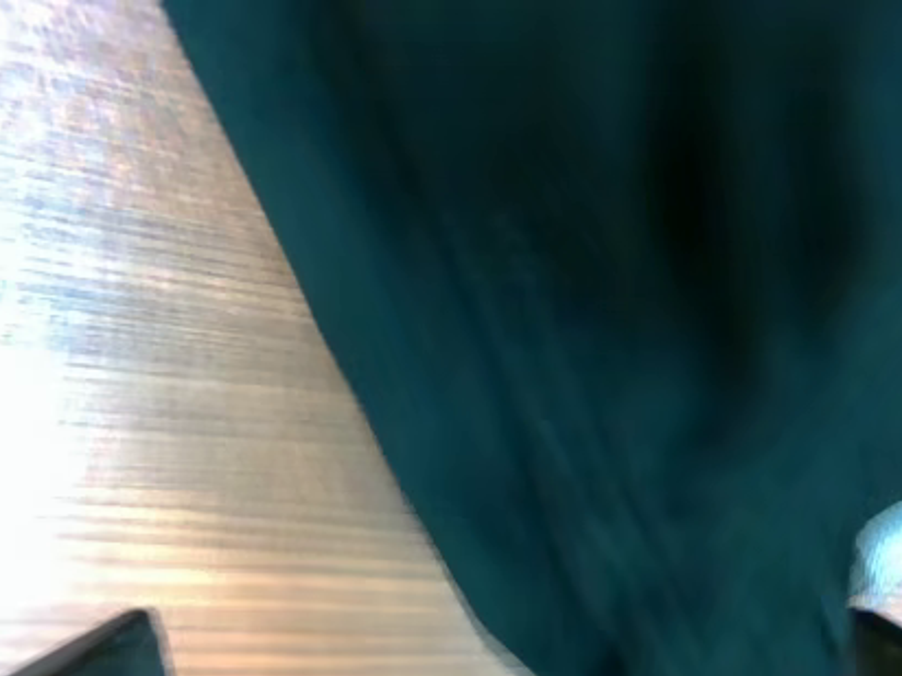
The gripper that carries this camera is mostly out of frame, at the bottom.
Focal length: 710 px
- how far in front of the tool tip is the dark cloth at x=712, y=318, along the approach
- About 81 millimetres, forward only.
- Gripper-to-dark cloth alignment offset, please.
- It needs 47 millimetres to the right and 17 millimetres up.
